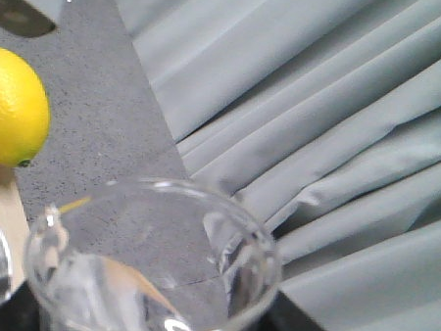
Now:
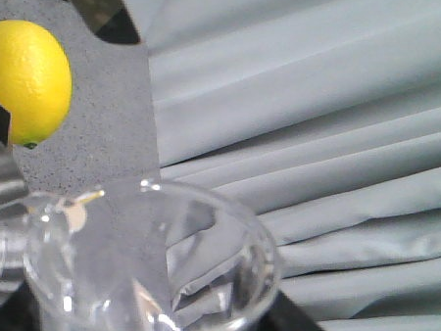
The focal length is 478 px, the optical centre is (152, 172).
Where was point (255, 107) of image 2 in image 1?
[248, 53]
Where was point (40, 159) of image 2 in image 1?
[47, 172]
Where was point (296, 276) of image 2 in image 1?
[340, 206]
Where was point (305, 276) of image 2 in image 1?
[349, 203]
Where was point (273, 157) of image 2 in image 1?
[281, 96]
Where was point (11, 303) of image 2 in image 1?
on the gripper
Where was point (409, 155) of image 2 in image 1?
[417, 49]
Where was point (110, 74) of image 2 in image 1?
[96, 70]
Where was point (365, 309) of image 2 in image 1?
[419, 218]
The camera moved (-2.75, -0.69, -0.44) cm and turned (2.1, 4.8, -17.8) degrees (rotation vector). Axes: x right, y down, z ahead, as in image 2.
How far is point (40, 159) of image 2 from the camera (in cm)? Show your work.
Same point in image 1: (47, 172)
Lens distortion: small
Corrected for the turn = (47, 172) rotated by (-2.1, -4.8, 17.8) degrees = (7, 150)
Parallax in x = 7 - 40 = -33 px
Pixels from centre = 7 - 152 = -145 px
Depth = (focal length * move right - pixels from centre * move ahead) / parallax = (478 * (-2.75) - (-145) * (-0.44)) / (-33) = (-1314.5 - 63.8) / (-33) = -1378.3 / (-33) = 41.8 cm
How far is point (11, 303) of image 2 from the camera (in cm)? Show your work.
Same point in image 1: it moves with the camera, so can't triangulate
Estimated depth ~ 9.4 cm
